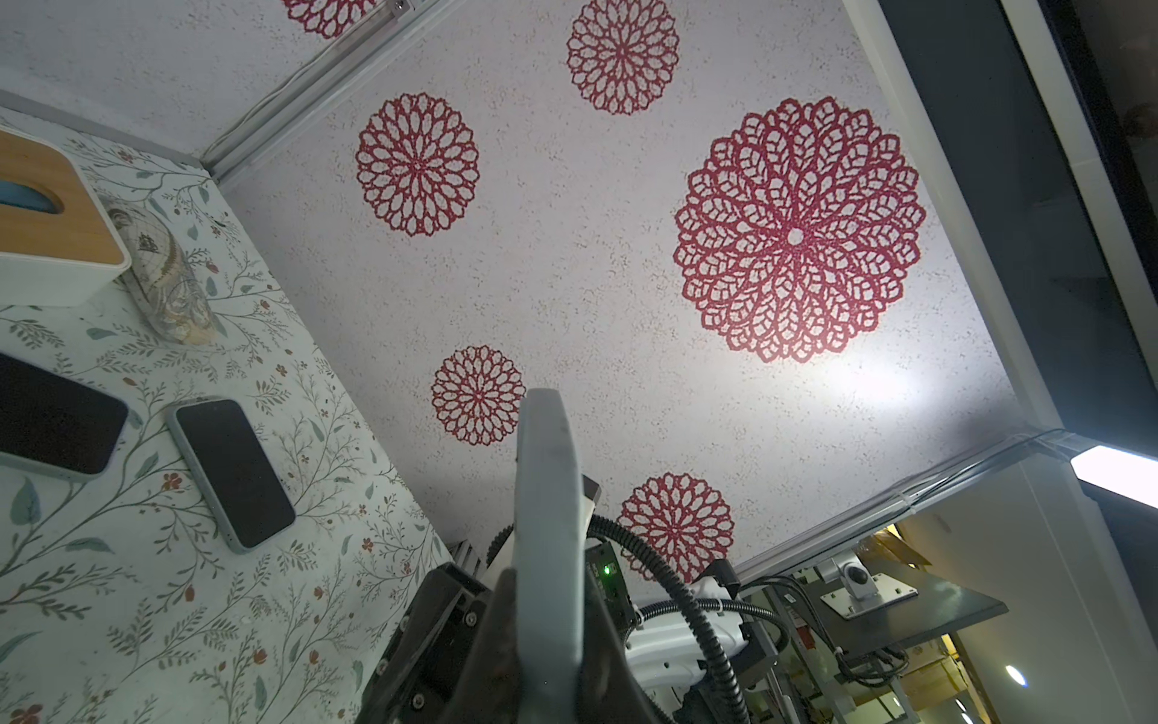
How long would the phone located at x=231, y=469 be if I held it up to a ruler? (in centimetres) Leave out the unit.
14.8
